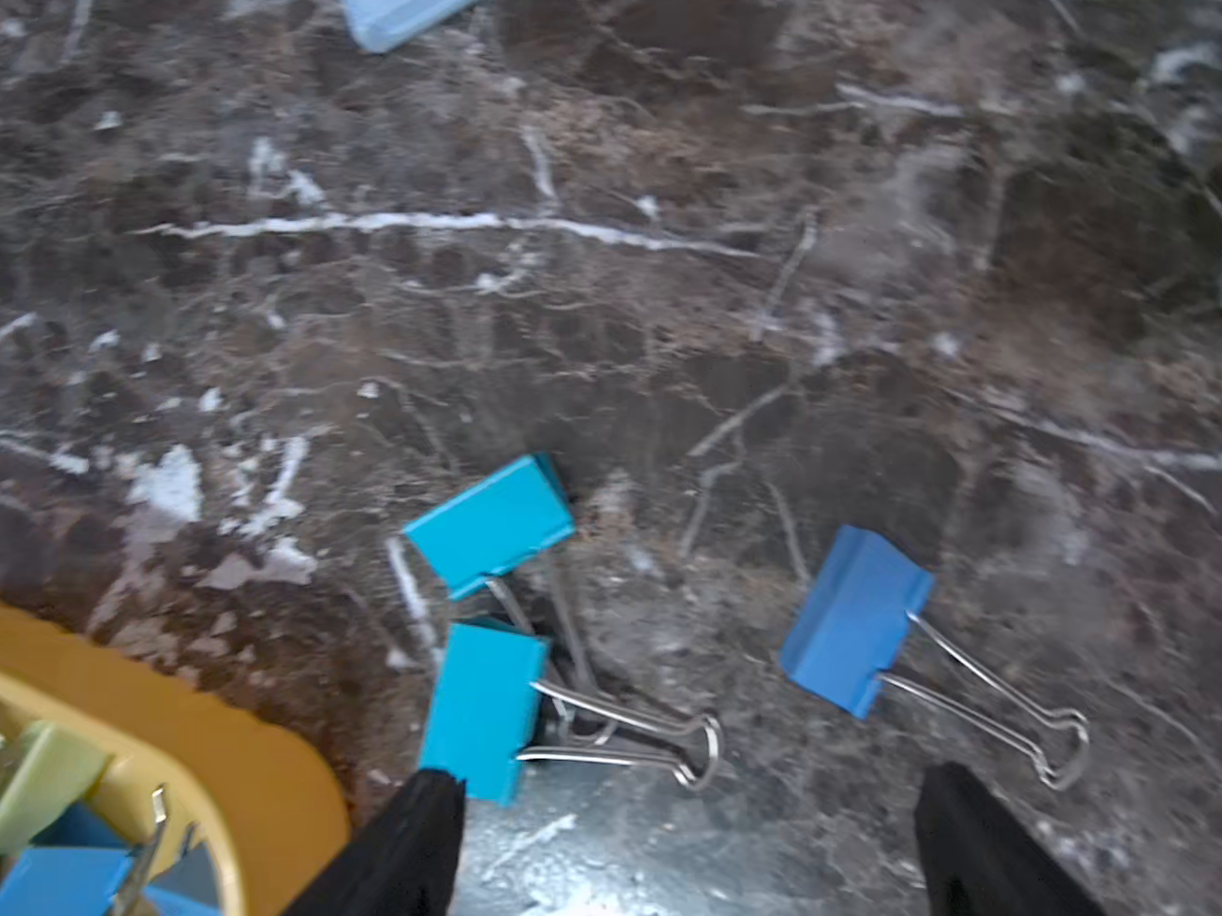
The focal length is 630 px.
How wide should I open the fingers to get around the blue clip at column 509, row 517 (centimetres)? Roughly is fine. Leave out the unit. 3
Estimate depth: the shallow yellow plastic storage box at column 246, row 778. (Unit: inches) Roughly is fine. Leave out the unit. 7
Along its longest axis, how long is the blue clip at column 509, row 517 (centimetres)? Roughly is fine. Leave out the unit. 5
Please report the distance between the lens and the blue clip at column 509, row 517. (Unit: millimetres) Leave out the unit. 222
